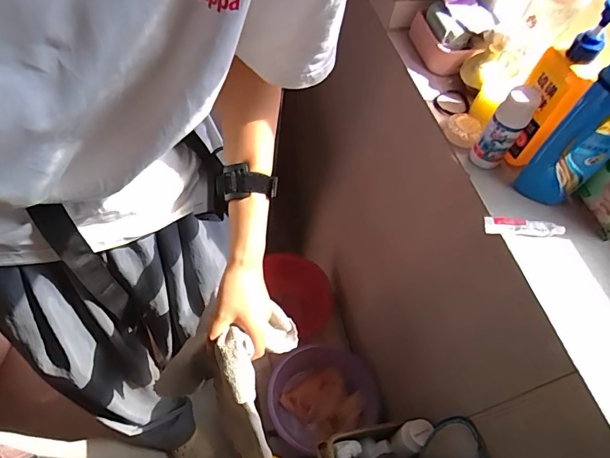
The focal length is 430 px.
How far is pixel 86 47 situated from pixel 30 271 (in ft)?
1.017

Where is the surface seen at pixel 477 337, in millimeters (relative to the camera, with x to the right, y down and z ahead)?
(252, 162, 646)

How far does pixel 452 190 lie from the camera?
26.27 inches

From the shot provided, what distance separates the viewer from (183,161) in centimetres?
48.9

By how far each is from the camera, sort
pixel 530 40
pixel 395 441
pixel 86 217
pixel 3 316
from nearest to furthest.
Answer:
pixel 86 217 < pixel 3 316 < pixel 530 40 < pixel 395 441

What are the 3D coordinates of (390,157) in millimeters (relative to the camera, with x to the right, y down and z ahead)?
(158, -130, 856)

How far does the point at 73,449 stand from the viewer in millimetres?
1043

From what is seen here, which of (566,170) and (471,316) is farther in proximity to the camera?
(471,316)

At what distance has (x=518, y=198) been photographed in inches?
24.17

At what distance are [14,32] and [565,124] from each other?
53.9cm

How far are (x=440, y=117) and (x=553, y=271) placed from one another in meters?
0.268

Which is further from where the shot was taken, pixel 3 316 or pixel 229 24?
pixel 3 316

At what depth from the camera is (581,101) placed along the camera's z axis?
0.515 meters

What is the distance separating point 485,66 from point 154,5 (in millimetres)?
549

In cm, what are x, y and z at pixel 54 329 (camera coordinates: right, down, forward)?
(-31.8, 12.8, 51.2)

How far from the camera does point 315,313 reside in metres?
1.057

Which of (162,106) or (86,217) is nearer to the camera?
(162,106)

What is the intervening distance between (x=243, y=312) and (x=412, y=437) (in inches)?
16.57

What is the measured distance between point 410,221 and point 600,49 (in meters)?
0.352

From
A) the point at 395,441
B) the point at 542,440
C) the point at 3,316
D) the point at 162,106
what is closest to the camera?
the point at 162,106

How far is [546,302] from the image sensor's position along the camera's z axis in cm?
51.2

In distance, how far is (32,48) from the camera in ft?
0.754

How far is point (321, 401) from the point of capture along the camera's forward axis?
3.263ft
